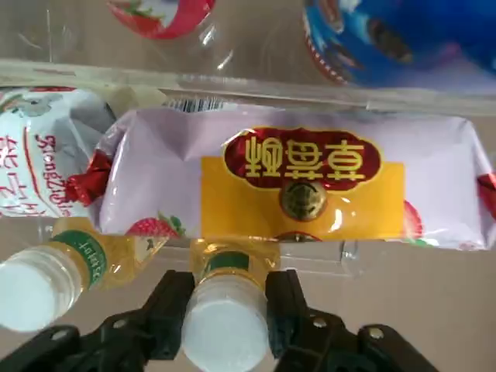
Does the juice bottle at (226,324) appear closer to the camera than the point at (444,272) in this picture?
yep
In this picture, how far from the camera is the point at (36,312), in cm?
Close to 15 cm.
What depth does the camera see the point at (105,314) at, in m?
Roughly 0.33 m.
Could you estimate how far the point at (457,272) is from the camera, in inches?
Roughly 12 in from the viewpoint.
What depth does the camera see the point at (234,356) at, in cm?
That's 12 cm.
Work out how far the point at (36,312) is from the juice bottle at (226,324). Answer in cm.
Roughly 10 cm.
